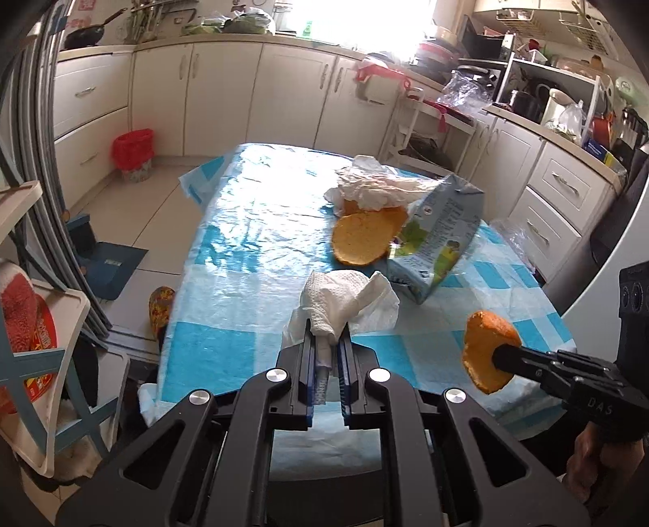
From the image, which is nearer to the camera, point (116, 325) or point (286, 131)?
point (116, 325)

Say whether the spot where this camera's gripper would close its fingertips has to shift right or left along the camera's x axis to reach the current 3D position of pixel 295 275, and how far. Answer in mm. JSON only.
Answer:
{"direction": "left", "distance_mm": 23}

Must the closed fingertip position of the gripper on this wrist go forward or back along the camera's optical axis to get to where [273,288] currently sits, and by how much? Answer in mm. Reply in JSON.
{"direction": "forward", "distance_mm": 62}

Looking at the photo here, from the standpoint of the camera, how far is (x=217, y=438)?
6.0 cm

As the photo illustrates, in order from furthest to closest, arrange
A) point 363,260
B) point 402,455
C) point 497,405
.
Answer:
point 363,260
point 497,405
point 402,455

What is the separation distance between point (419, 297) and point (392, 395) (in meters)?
0.16

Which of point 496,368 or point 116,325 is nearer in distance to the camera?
point 496,368

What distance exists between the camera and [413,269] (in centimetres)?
19.5

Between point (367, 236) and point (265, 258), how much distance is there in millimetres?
103

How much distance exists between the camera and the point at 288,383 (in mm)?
76

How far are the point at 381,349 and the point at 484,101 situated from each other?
128.9cm

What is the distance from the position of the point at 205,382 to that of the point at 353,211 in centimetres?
23.5

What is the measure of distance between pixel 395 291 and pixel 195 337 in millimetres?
172

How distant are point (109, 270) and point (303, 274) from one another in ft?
2.34

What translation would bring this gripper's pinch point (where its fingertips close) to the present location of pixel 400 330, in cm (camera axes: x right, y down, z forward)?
(6.3, 1.9, 6.0)

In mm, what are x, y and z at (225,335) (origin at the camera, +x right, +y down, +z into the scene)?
(-64, 47, 150)

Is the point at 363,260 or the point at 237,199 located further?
the point at 237,199

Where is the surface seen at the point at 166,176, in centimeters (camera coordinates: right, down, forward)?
(-84.4, -47.4, 110.2)

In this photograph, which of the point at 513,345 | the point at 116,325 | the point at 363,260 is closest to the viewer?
the point at 513,345

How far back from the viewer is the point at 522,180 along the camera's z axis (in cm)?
73.8

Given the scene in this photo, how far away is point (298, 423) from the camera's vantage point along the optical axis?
0.07 m

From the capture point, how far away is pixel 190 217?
0.92 meters

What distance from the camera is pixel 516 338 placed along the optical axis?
0.396ft

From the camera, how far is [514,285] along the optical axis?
29.1cm

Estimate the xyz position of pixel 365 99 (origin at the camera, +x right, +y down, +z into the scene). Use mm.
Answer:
(218, -844, 1070)

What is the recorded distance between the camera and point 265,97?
103.5 centimetres

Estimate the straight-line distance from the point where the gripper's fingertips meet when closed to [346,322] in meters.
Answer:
0.03
